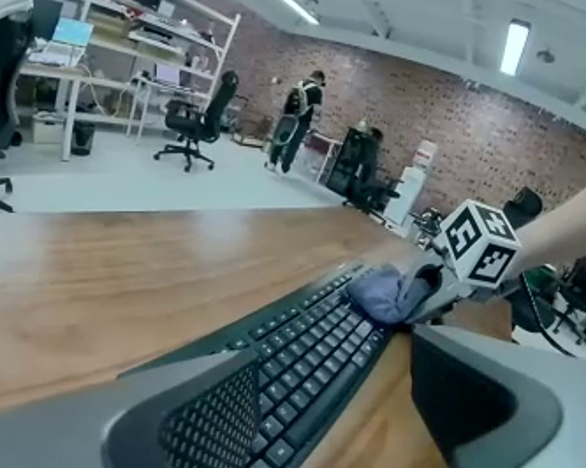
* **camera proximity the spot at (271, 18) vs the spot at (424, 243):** the spot at (424, 243)
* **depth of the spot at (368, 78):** 12.8ft
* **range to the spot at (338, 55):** 13.5ft
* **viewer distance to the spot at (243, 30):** 17.4ft
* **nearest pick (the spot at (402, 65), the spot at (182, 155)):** the spot at (182, 155)
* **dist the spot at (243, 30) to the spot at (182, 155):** 14.7ft
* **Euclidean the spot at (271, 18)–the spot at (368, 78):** 7.5ft
